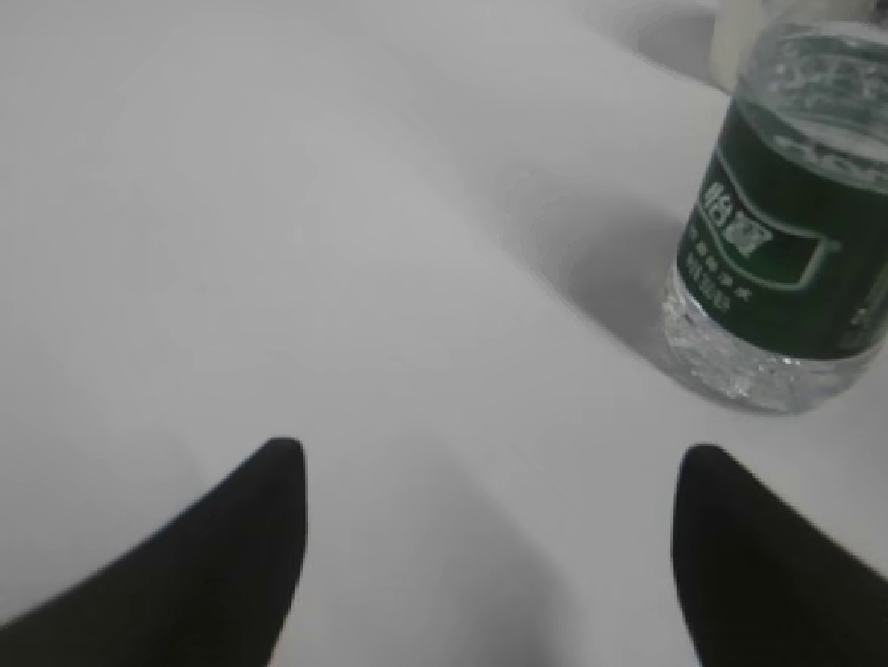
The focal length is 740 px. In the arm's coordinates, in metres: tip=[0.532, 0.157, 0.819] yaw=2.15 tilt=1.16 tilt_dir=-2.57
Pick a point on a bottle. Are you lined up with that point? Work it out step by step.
Bottle: pixel (803, 243)
Going straight down, the gripper lands at: (490, 630)
Error right in the picture: about 0.064 m
Error up in the picture: about 0.058 m
Picture right, in the arm's axes = (cos(yaw), sin(yaw)) = (cos(2.15), sin(2.15)) = (-0.547, 0.837)
Picture up, in the arm's axes = (-sin(yaw), cos(yaw)) = (-0.837, -0.547)
Move = error right * picture right + error up * picture up = 0.064 * (-0.547, 0.837) + 0.058 * (-0.837, -0.547) = (-0.084, 0.022) m
Target = tip + move = (0.532, 0.157) + (-0.084, 0.022) = (0.448, 0.179) m
Distance to move = sqrt((-0.084)^2 + 0.022^2) = 0.087 m
Lined up (within 0.02 m)? 0.087 >= 0.02, so no
